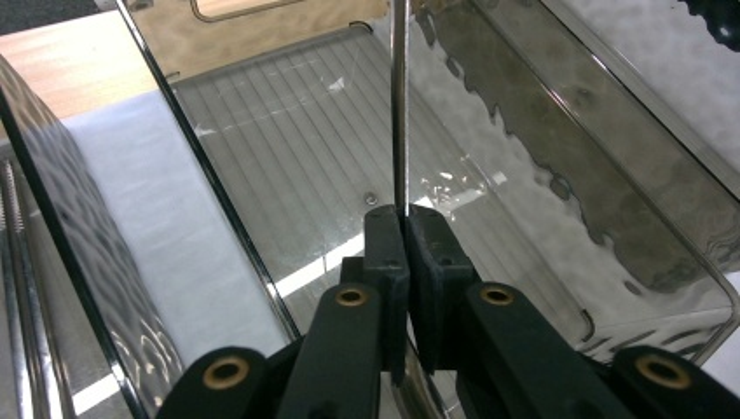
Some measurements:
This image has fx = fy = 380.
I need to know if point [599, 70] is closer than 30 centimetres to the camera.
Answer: Yes.
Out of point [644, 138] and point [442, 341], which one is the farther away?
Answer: Point [644, 138].
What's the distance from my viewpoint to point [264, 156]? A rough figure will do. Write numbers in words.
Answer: Twenty-two centimetres.
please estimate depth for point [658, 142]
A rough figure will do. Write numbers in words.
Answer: Eighteen centimetres.
